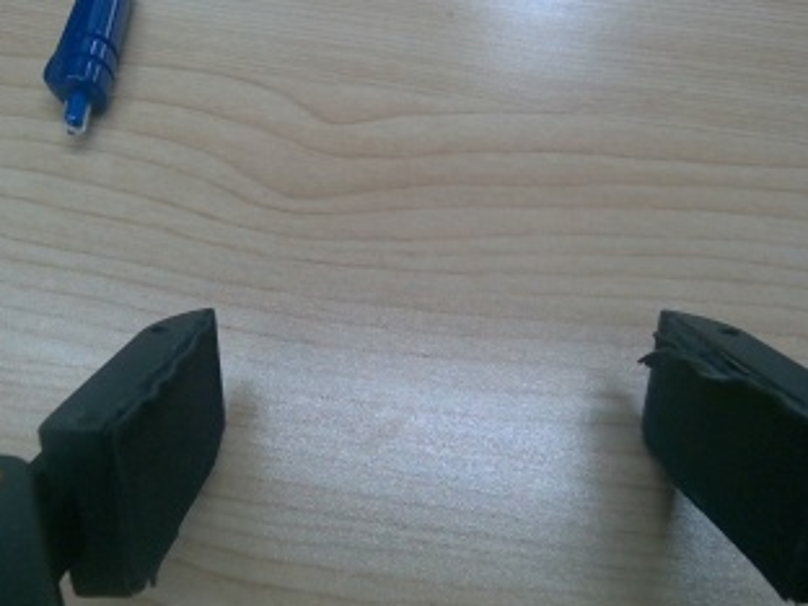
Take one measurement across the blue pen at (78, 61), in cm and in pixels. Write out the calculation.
Actual size: about 1.5 cm
Edges: (53, 55), (114, 70)
Size in the image = sqrt((114 - 53)^2 + (70 - 55)^2) = 63 px
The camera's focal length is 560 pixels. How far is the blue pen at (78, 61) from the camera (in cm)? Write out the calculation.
Distance = focal length * actual size / size in the image = 560 * 1.5 / 63 = 13.3 cm
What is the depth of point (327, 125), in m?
0.139
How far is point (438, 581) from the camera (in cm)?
9.1
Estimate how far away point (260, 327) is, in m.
0.113
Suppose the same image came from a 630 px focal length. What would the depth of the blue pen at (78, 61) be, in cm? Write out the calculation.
Distance = focal length * actual size / size in the image = 630 * 1.5 / 63 = 15.0 cm
